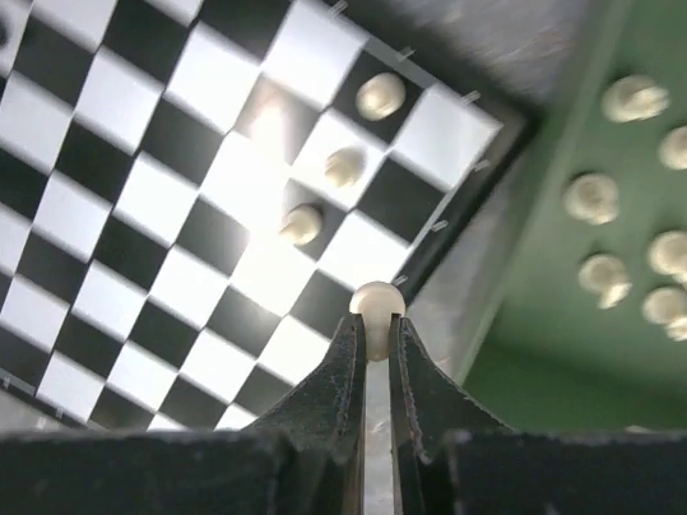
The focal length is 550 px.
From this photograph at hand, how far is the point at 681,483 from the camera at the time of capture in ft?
0.10

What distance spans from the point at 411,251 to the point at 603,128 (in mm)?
98

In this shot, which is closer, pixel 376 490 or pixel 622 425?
pixel 622 425

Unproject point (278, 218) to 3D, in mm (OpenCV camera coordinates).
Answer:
(-29, -18, 253)

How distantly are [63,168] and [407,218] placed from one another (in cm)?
16.1

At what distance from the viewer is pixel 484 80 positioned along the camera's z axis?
0.716 ft

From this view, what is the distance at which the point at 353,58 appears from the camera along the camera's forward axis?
0.22m

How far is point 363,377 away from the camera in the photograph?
0.10 m

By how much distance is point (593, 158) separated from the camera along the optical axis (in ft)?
0.76

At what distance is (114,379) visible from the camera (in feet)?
1.00

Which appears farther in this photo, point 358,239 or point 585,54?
point 358,239

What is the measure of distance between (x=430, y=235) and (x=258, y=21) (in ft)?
0.37

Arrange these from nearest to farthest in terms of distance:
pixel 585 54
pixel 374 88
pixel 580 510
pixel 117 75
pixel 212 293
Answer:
pixel 580 510, pixel 585 54, pixel 374 88, pixel 117 75, pixel 212 293

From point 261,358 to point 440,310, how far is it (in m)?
0.09

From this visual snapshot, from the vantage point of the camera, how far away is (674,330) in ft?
0.73

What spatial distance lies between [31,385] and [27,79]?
166 millimetres

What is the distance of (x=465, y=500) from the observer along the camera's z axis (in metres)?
0.03

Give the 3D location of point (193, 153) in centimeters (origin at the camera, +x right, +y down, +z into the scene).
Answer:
(-6.6, -4.6, 25.0)

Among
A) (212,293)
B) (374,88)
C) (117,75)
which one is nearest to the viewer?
(374,88)

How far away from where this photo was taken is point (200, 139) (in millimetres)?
247

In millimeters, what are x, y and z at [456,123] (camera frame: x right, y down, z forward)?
(47, -55, 224)

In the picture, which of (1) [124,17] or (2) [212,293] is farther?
(2) [212,293]

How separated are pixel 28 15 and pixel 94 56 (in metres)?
0.03
